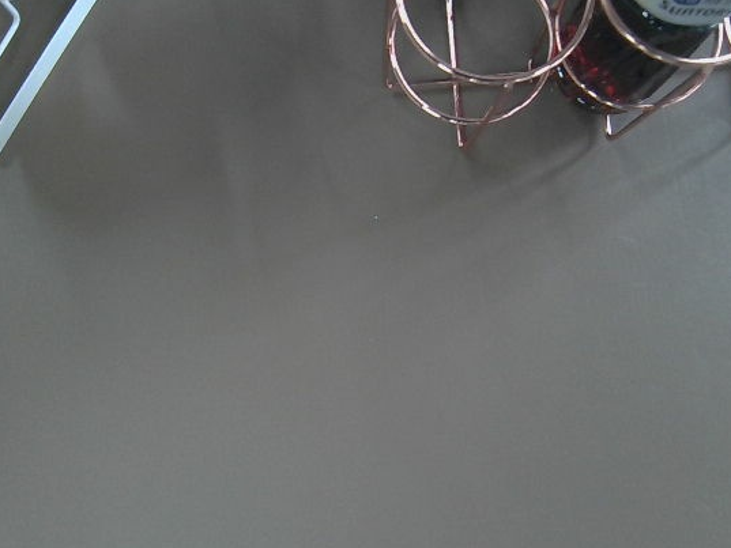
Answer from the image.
> I want the one farther from the camera, point [475, 254] or the bottle near [658, 23].
point [475, 254]
> camera to point [530, 91] distance pls
Measure in m. Just the number.
0.393
> From where this photo was taken, how far away is point [338, 298]? Measure in m. Just the number.
0.386
